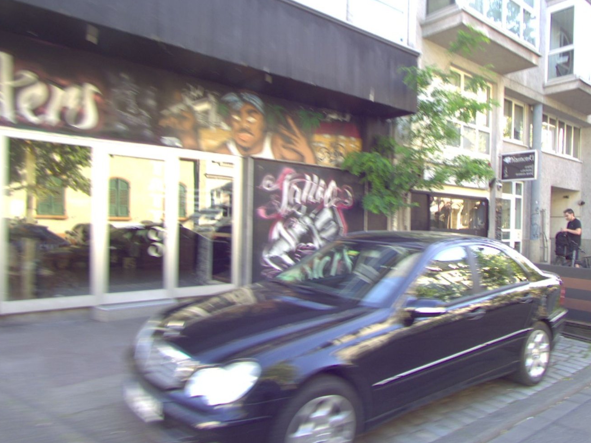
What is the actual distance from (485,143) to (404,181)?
16.0 feet

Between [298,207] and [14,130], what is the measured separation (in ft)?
14.0

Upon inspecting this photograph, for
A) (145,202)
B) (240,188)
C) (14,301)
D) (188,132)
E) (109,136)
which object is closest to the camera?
(14,301)

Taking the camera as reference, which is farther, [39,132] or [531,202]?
[531,202]

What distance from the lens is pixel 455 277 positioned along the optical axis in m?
3.81

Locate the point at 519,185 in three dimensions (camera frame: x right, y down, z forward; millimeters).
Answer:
(7631, -1202, 14619)

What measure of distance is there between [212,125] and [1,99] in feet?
8.98

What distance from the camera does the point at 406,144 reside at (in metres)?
9.90

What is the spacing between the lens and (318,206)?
8285mm

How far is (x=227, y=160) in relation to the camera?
7508 mm

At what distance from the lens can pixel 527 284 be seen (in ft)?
13.1

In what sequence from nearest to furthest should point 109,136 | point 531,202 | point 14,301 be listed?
1. point 14,301
2. point 109,136
3. point 531,202

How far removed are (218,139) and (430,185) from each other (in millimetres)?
4305

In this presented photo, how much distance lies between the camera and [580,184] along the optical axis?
17.0 meters

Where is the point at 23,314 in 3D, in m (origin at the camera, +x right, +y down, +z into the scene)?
(-3.41, 1.13, 5.91)

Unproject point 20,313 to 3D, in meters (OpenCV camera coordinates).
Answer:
(-3.41, 1.11, 5.86)

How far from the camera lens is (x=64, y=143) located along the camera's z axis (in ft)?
20.2

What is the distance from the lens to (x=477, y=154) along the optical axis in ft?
39.5

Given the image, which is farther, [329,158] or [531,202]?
[531,202]

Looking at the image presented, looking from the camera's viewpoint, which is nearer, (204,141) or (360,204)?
(204,141)

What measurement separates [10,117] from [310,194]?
15.0 ft

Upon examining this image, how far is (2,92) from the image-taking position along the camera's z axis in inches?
226

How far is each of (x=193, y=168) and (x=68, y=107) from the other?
745cm
